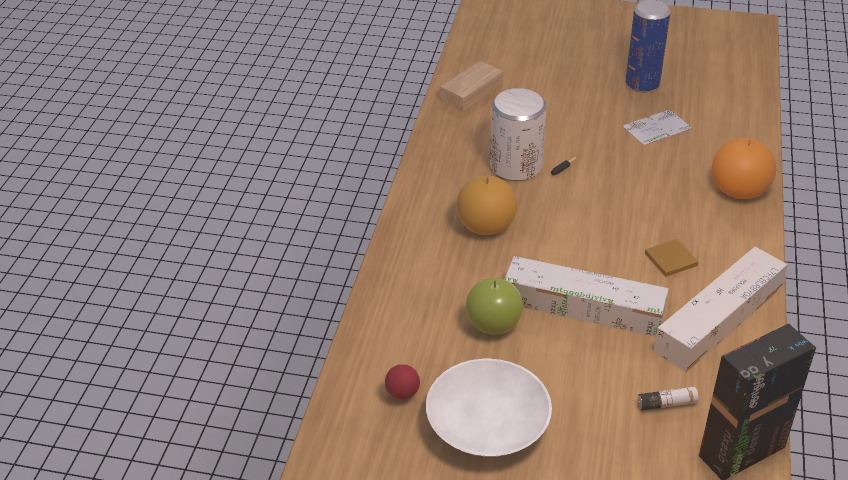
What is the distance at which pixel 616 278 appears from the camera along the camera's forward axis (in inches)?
54.08

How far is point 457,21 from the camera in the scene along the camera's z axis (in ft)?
6.237

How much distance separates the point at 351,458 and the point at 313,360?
4.038 feet

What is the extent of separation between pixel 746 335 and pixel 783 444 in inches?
6.71

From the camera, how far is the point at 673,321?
51.76 inches

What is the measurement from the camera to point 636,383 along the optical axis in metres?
1.299

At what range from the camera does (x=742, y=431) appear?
1149 millimetres

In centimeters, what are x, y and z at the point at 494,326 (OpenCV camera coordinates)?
(8.2, 10.1, 132.6)

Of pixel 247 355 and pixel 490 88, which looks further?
pixel 247 355

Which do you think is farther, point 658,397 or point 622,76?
point 622,76

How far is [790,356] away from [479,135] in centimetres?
67.0

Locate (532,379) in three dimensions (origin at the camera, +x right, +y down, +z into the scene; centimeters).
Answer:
(12.2, 15.6, 127.2)

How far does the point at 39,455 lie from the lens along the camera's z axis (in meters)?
2.267

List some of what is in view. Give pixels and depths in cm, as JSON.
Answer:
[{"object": "tile", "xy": [671, 257], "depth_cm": 144.6}, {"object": "ball", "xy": [402, 382], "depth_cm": 126.1}]

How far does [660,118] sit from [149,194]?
159.2cm

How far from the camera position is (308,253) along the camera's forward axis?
106.44 inches

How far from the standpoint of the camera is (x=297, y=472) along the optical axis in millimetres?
1214

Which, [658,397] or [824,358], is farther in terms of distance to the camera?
[824,358]
